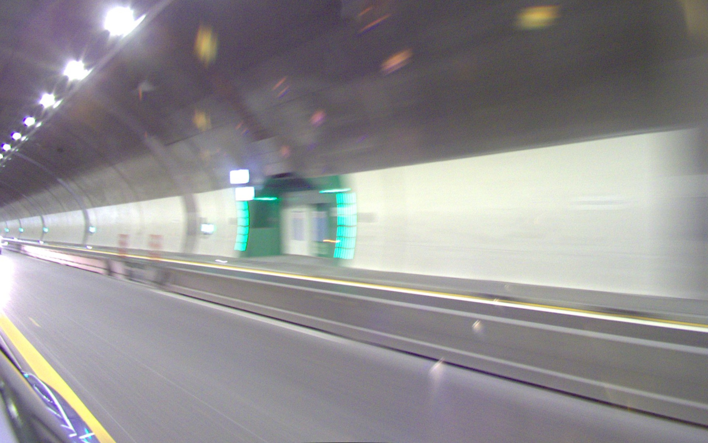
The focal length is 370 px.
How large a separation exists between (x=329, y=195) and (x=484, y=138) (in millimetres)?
6739

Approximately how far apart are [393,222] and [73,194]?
1294 inches

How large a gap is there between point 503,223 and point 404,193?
9.39 feet

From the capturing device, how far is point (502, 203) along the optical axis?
8807 millimetres

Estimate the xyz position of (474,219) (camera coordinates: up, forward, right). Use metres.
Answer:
(0.01, 9.27, 3.16)

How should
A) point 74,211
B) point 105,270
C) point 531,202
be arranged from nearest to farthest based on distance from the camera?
point 531,202, point 105,270, point 74,211

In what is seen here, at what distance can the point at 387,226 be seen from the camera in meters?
11.1

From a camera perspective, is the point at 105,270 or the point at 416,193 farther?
the point at 105,270

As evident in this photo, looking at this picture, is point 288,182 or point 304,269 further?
point 288,182

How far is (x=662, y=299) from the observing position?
255 inches

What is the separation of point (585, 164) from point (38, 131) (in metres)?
27.8

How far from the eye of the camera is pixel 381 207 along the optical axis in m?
11.2

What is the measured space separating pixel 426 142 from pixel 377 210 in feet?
8.49

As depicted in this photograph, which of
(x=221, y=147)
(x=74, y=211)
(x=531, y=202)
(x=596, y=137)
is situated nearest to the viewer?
(x=596, y=137)

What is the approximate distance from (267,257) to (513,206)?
10420 millimetres

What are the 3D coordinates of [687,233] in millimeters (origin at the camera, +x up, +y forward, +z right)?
(-228, 6666, 6135)

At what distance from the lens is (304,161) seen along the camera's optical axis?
12.8m

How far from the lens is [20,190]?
42049mm

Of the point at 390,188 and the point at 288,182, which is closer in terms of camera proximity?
the point at 390,188

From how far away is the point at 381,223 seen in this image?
1121 cm

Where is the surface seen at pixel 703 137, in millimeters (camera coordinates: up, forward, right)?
(1401, 6407, 6183)

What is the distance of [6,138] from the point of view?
83.5 feet

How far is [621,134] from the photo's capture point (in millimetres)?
7090
